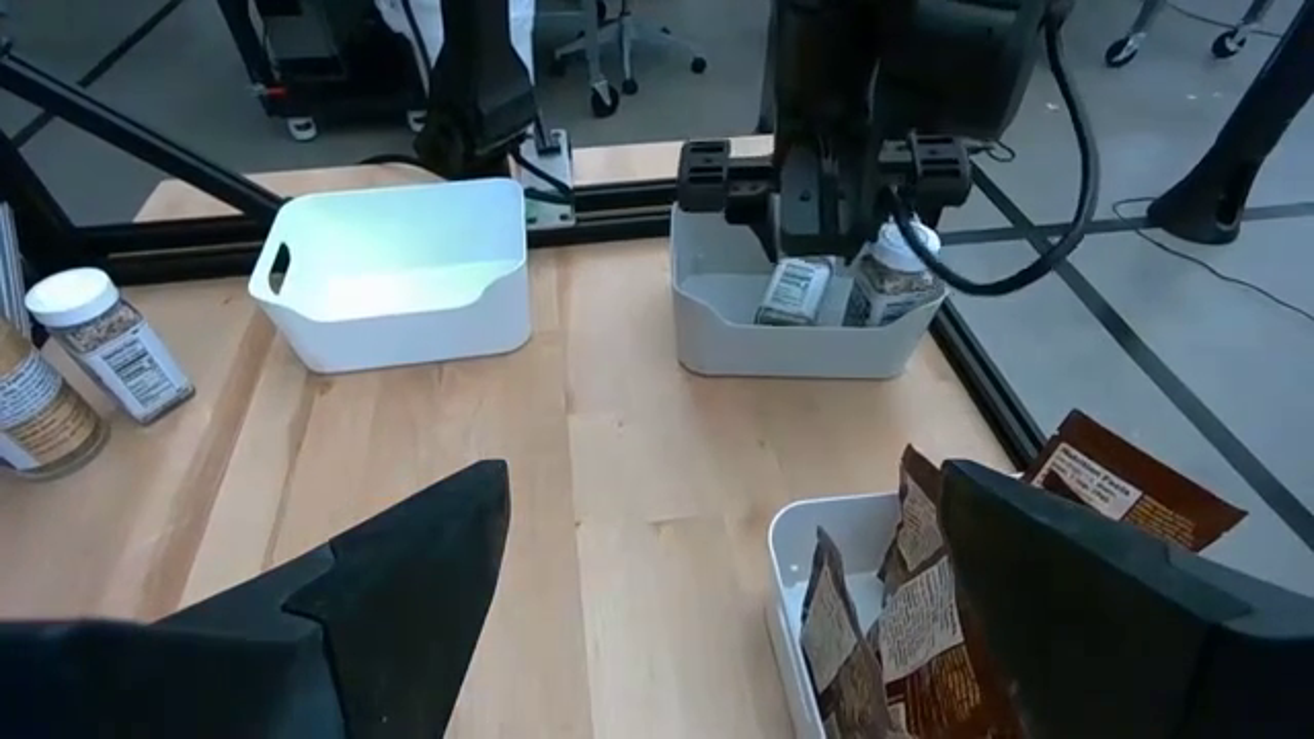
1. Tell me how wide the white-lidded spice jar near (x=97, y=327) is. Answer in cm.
4.8
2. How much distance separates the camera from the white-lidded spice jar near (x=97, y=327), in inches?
16.6
